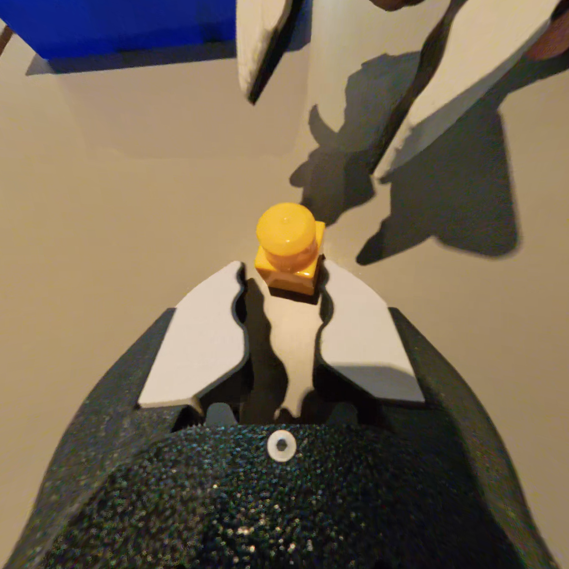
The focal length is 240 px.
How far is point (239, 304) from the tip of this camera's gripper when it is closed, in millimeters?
49

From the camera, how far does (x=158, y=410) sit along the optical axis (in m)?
0.060

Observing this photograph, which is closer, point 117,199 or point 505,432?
point 505,432

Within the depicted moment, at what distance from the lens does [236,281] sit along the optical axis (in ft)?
0.362

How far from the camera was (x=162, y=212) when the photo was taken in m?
0.184

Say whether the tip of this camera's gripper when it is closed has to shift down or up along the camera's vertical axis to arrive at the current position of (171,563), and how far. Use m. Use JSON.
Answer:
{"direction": "down", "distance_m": 0.052}

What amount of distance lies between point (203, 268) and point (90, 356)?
0.307ft

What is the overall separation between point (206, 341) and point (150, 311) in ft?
0.348

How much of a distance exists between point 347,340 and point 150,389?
0.198 ft

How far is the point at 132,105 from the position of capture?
0.726 ft

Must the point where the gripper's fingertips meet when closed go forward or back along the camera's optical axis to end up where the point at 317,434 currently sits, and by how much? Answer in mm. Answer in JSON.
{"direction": "back", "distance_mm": 92}

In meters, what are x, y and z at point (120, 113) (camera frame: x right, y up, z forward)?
(-0.151, 0.158, 0.220)

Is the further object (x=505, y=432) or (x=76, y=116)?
(x=76, y=116)

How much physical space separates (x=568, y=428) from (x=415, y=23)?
1.017 feet

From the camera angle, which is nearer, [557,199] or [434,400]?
[434,400]

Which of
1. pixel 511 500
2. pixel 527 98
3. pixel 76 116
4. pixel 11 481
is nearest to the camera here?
pixel 511 500

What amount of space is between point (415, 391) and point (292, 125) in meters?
0.204

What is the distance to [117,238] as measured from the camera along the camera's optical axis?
7.18 inches

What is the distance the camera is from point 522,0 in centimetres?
6.3

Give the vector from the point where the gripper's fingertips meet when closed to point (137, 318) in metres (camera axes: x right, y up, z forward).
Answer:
(-0.100, -0.033, 0.018)

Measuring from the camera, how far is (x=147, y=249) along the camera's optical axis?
0.579ft

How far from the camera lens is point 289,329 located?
14.8 cm

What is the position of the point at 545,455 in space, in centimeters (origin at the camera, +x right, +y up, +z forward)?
(12.7, -8.3, 11.6)

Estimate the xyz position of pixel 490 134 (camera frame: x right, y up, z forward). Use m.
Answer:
(0.145, 0.105, 0.168)

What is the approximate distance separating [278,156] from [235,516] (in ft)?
0.659

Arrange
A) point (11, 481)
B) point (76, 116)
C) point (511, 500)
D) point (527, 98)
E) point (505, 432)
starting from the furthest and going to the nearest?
point (76, 116)
point (527, 98)
point (11, 481)
point (505, 432)
point (511, 500)

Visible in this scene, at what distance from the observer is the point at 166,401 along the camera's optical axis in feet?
0.202
